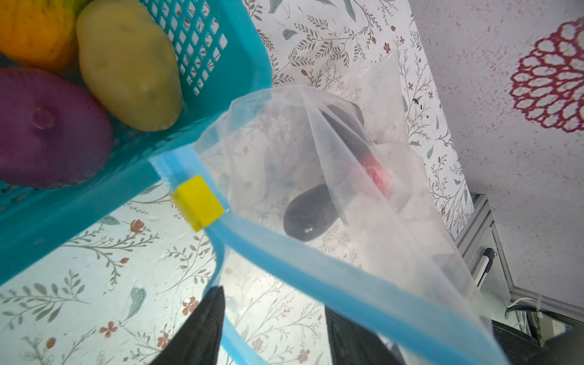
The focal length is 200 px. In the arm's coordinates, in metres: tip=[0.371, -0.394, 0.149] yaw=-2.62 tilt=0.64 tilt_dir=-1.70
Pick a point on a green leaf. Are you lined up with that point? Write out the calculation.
Green leaf: pixel (289, 32)
Spot straight below the gripper: (218, 233)
Offset right in the picture ~ 0.089 m
Offset up in the picture ~ 0.236 m
Picture right, in the arm's axes = (cos(yaw), sin(yaw)) = (cos(-2.62), sin(-2.62)) = (-0.867, -0.498)
Picture up, in the arm's axes = (-sin(yaw), cos(yaw)) = (0.498, -0.867)
Move = offset right * picture right + offset up * picture up = 0.089 * (-0.867, -0.498) + 0.236 * (0.498, -0.867) = (0.040, -0.249) m
Target = tip + move = (0.371, -0.394) + (0.040, -0.249) = (0.411, -0.643) m
Distance to move = sqrt(0.040**2 + (-0.249)**2) = 0.252 m
Lined up (within 0.02 m)? 0.252 >= 0.02, so no
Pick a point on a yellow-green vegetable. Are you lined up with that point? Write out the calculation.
Yellow-green vegetable: pixel (126, 51)
Spot straight below the gripper: (218, 233)
Offset right in the picture ~ -0.073 m
Offset up in the picture ~ 0.139 m
Picture right, in the arm's axes = (cos(yaw), sin(yaw)) = (cos(-2.62), sin(-2.62)) = (-0.867, -0.498)
Picture up, in the arm's axes = (-sin(yaw), cos(yaw)) = (0.498, -0.867)
Move = offset right * picture right + offset up * picture up = -0.073 * (-0.867, -0.498) + 0.139 * (0.498, -0.867) = (0.133, -0.084) m
Target = tip + move = (0.371, -0.394) + (0.133, -0.084) = (0.504, -0.478) m
Distance to move = sqrt(0.133**2 + (-0.084)**2) = 0.157 m
Lined up (within 0.02 m)? 0.157 >= 0.02, so no
